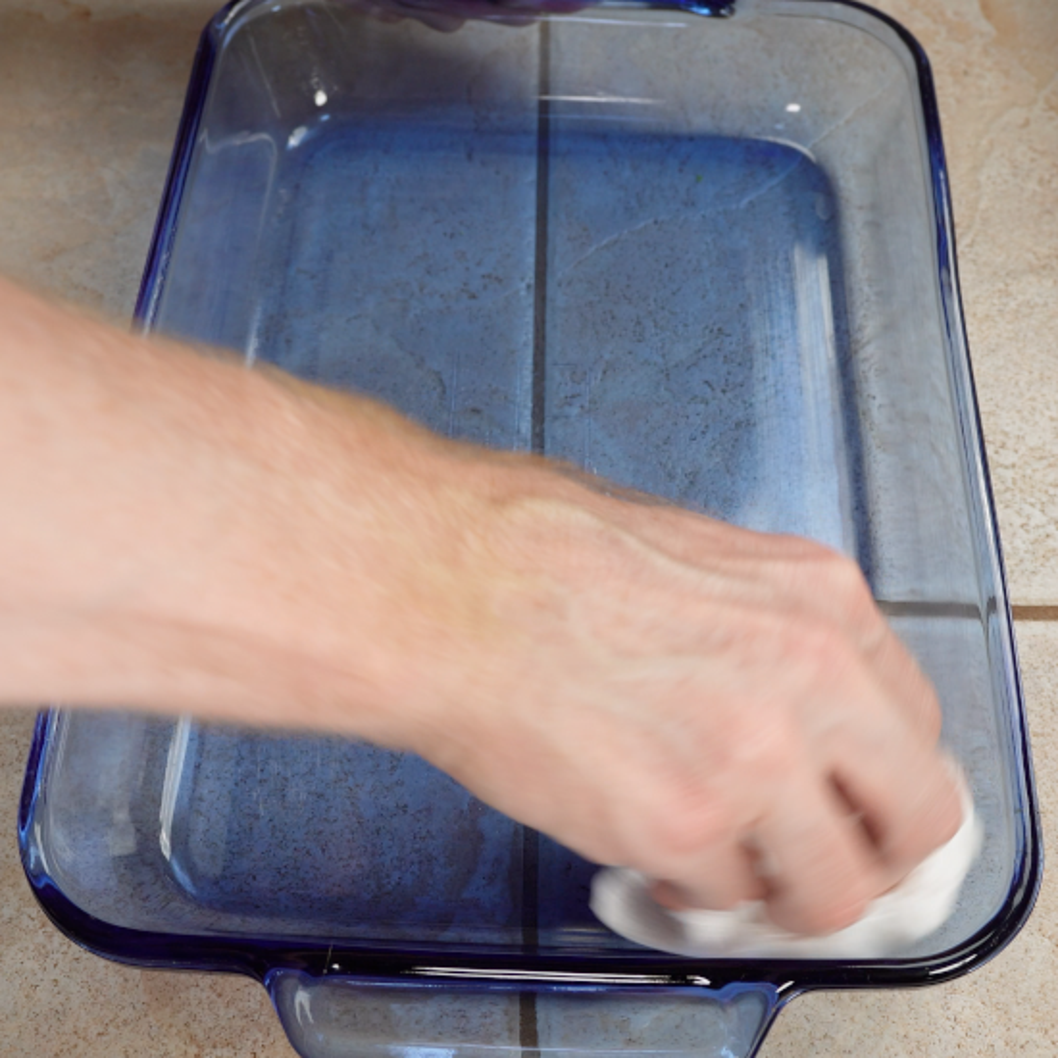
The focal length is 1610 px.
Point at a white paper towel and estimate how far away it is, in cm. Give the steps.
Pixel: (776, 941)
Edge pixels: (614, 930), (957, 895)
Size in pixels = √((957 − 614)² + (930 − 895)²) = 345 px
Physical size ≈ 10.5 cm
Distance from the camera = focal length × physical size ÷ size in pixels = 1610 × 10.5 ÷ 345 = 49.0 cm
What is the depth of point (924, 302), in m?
0.617
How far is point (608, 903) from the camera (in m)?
0.504
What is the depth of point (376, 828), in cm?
55.1
